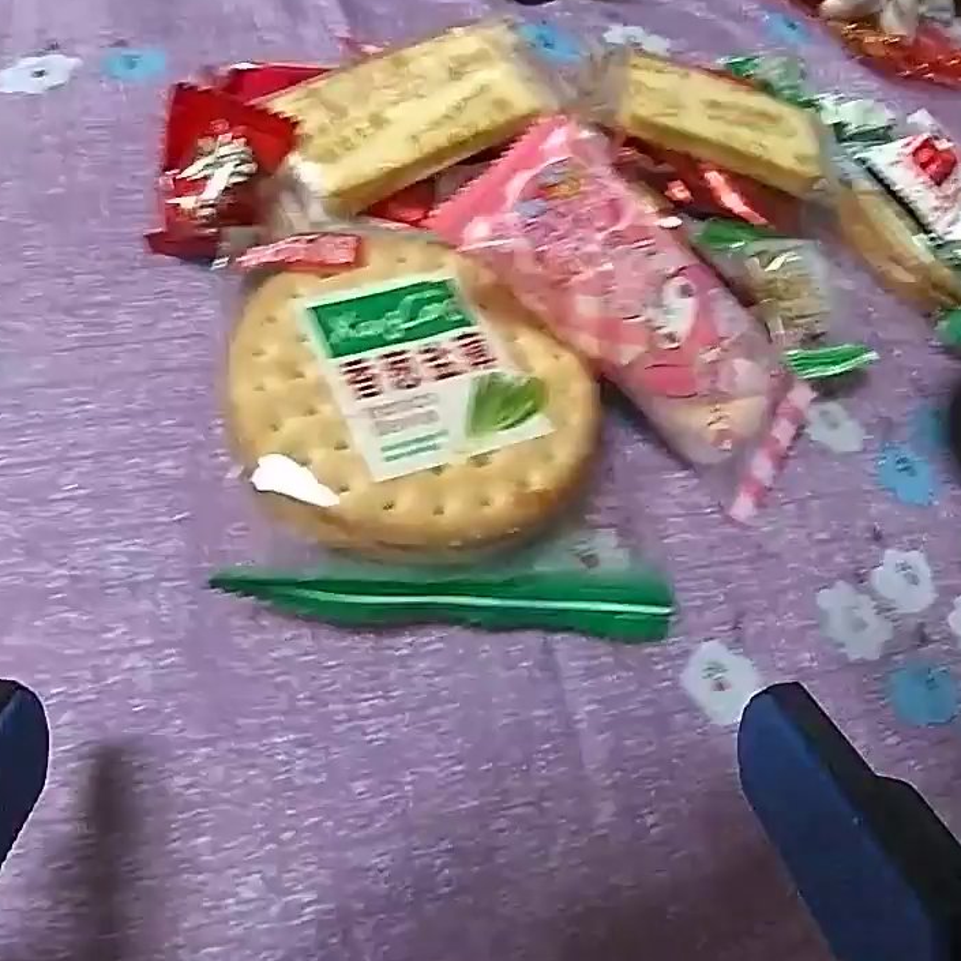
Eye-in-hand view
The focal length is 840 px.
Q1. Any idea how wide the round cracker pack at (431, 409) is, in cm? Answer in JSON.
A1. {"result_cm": 7.4}

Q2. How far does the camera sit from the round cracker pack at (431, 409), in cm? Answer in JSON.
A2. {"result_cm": 15.8}

